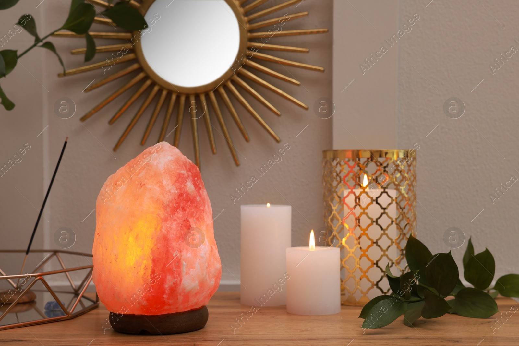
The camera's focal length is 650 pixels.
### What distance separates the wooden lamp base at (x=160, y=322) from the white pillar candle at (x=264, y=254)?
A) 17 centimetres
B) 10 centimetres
A

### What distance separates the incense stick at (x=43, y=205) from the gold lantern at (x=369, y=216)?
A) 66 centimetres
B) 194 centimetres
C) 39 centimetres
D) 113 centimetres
C

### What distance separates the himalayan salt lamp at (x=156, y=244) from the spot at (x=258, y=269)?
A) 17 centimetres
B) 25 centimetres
A

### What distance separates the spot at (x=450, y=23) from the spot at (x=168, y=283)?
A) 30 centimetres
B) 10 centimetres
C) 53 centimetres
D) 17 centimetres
C

